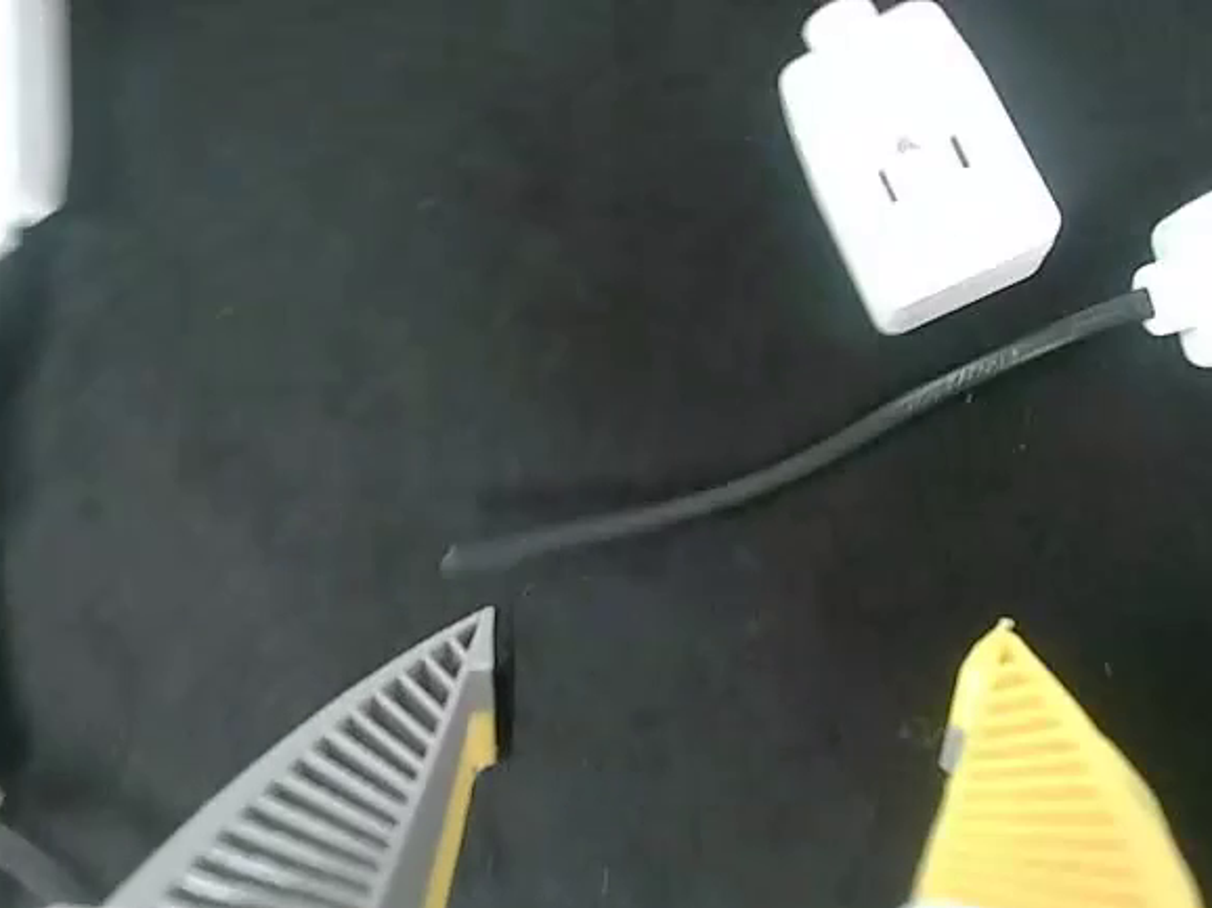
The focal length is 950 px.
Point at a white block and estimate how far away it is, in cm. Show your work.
Location: (1210, 271)
Edge pixels: (1189, 202), (1189, 361)
Size in pixels = 361 − 202 = 159 px
Actual size ≈ 2.7 cm
Depth = focal length × actual size ÷ size in pixels = 950 × 2.7 ÷ 159 = 16.1 cm
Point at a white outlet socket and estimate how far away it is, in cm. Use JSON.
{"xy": [917, 166], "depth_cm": 16.2}
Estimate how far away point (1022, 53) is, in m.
0.18
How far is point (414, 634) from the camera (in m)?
0.20
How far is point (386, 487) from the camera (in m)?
0.20
